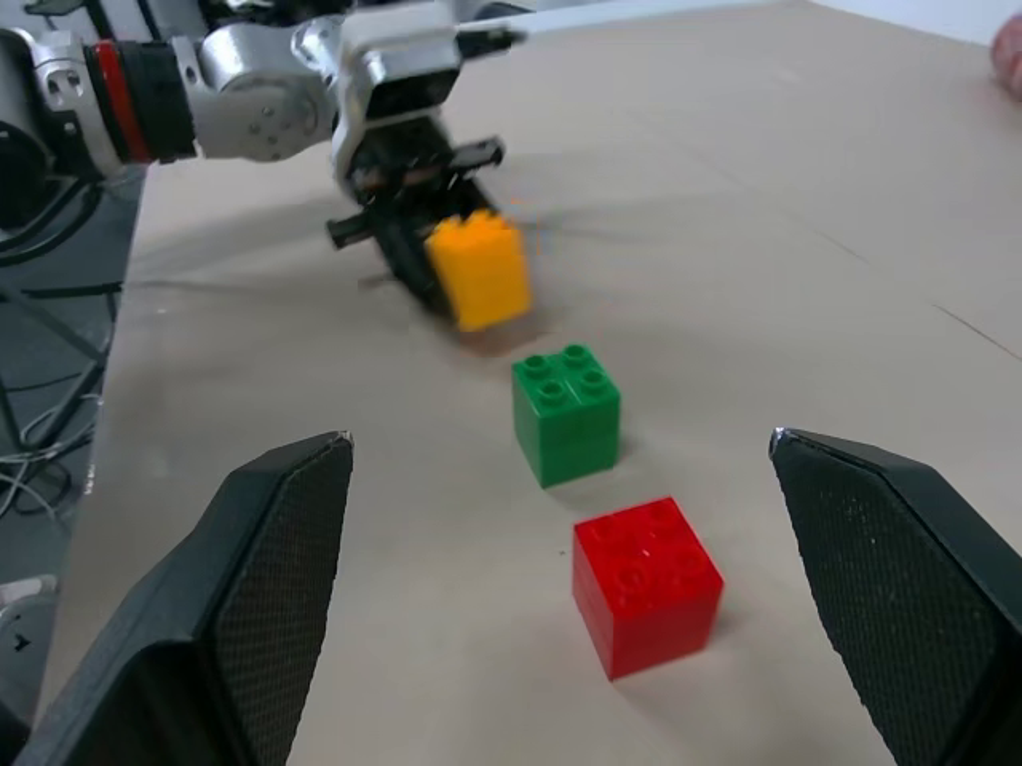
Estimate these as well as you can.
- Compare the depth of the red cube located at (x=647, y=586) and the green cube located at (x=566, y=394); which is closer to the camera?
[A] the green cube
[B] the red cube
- [B] the red cube
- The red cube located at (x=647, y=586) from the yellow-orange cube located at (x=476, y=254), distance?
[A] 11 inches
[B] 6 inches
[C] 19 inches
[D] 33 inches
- [B] 6 inches
